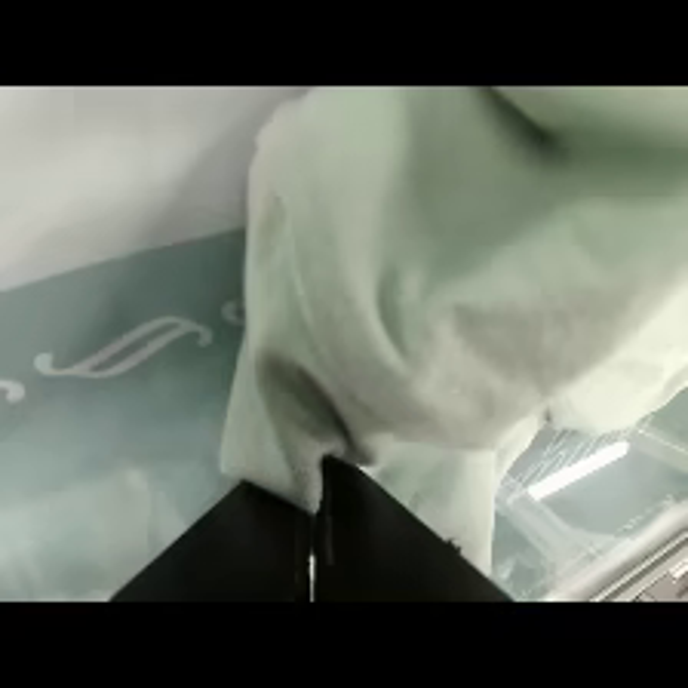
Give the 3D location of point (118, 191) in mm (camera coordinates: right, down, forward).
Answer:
(-31, -26, 115)

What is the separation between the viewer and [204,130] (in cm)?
11.7

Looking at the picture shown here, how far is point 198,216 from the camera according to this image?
0.12 meters

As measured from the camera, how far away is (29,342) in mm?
121

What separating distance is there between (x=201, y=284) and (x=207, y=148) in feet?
0.08

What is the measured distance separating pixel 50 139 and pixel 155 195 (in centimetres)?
1.9

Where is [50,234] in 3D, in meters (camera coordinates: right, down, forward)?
(-0.041, -0.019, 0.113)

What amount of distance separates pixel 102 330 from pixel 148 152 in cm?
3.2

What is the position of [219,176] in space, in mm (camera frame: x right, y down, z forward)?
(-17, -30, 123)

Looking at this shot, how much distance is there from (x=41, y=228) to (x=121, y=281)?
0.02 meters

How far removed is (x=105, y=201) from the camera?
115 mm

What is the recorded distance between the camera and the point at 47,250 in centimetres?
11.4

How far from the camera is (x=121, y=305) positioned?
12.7cm

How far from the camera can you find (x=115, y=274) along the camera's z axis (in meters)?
0.12

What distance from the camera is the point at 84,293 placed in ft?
0.40

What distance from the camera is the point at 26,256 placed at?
0.370 ft

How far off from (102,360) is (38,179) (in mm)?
35
